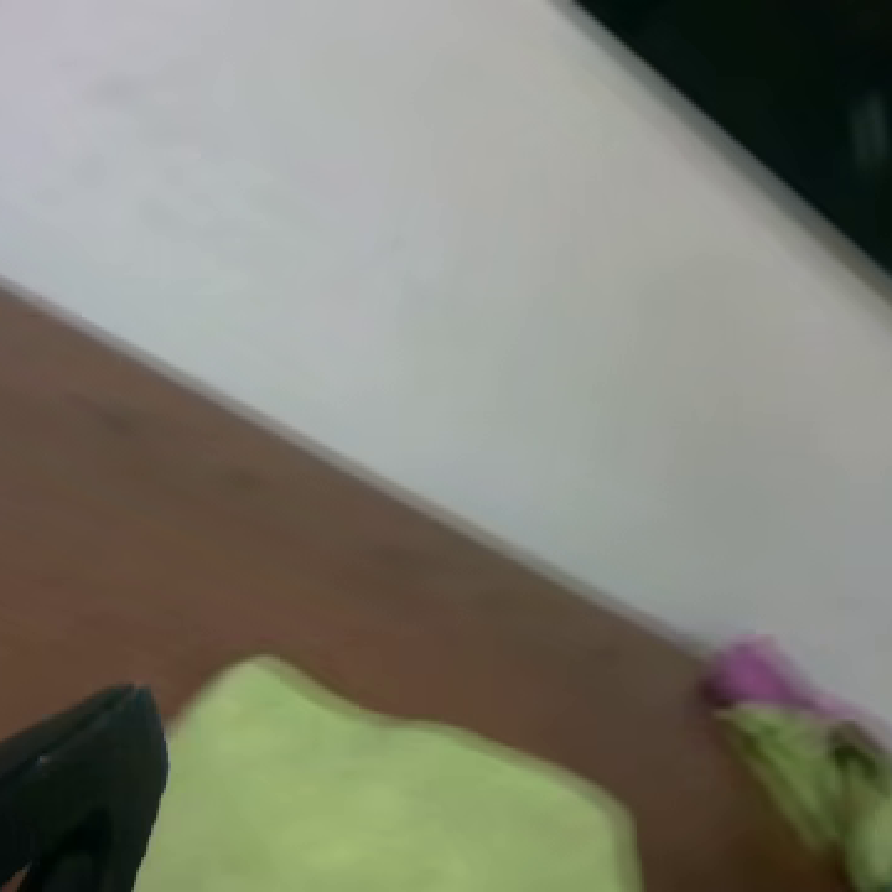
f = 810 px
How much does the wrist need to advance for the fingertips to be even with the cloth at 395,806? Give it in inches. About 8 in along the axis.
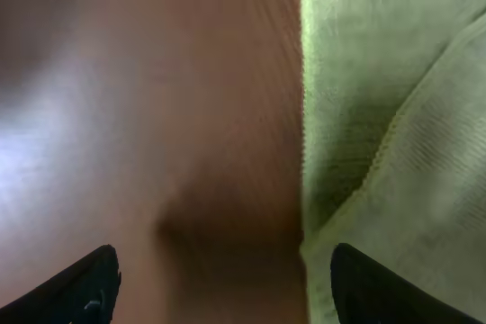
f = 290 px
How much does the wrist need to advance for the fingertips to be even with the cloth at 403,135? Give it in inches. About 2 in along the axis.
